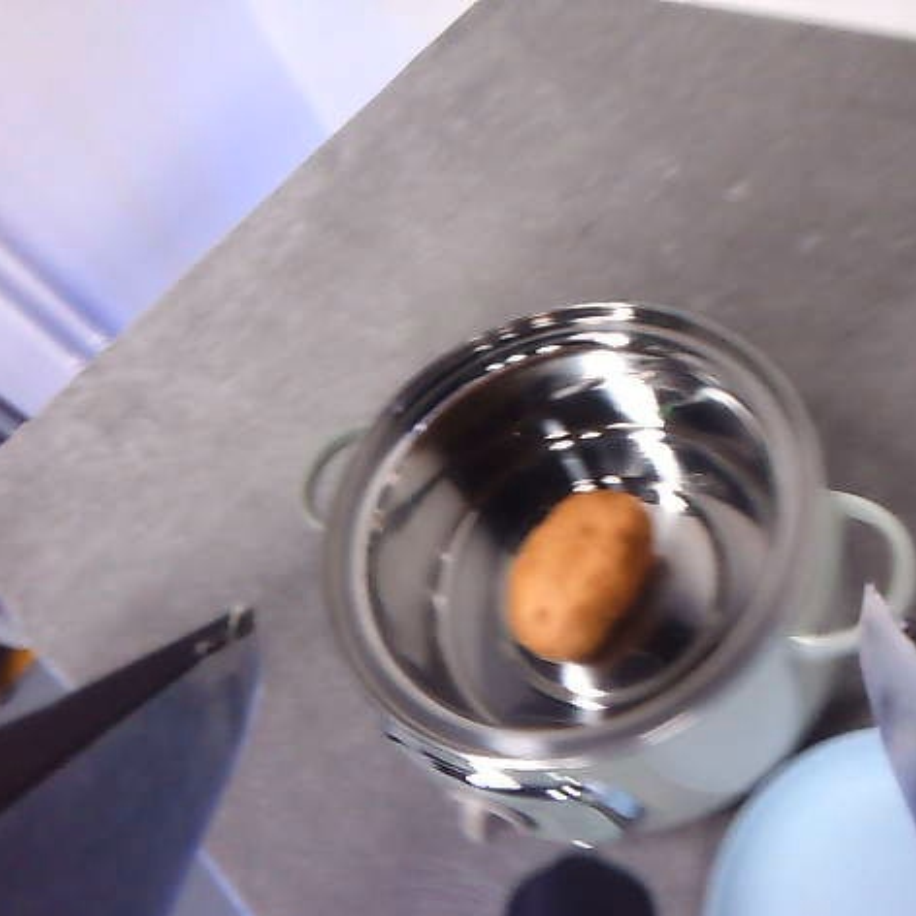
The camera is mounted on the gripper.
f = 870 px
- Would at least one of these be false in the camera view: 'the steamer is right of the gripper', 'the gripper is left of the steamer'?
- yes
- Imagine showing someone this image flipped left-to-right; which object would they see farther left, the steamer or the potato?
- the potato
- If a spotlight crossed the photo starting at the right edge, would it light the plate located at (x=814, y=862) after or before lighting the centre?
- before
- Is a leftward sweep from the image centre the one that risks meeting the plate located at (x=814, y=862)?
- no
